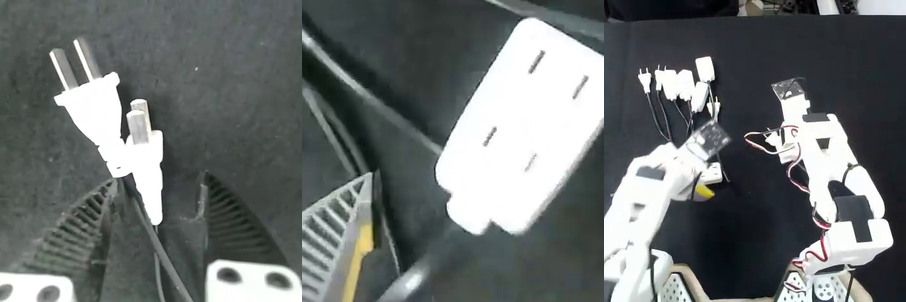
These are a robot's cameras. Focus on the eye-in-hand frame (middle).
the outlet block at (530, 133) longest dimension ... 6.1 cm
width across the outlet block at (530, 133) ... 3.4 cm
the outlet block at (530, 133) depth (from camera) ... 13.1 cm
